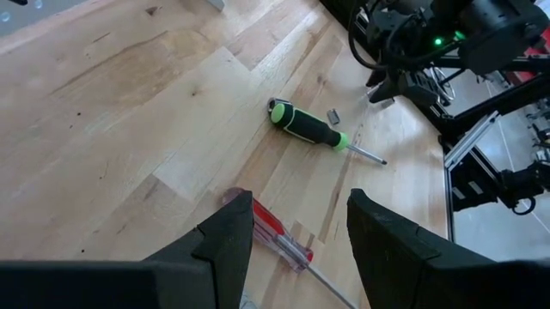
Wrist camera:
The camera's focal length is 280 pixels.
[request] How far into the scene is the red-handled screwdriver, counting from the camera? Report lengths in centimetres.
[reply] 23.7cm
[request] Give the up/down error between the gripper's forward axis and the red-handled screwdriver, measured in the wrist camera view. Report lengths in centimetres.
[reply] down: 8.8cm
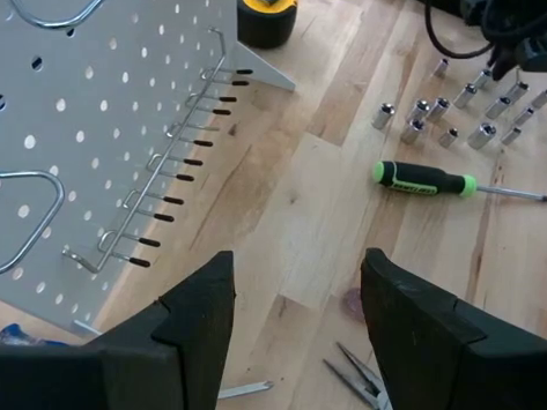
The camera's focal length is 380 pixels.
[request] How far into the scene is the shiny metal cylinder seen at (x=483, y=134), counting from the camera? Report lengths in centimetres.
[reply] 42.7cm
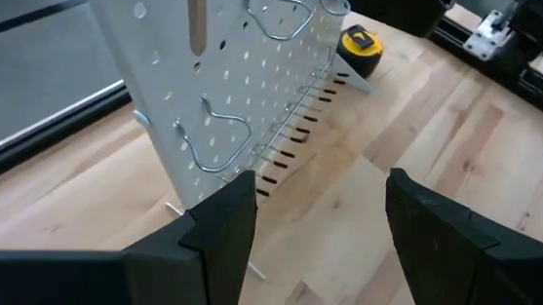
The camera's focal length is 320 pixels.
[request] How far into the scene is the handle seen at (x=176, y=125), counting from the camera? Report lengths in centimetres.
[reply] 21.0cm
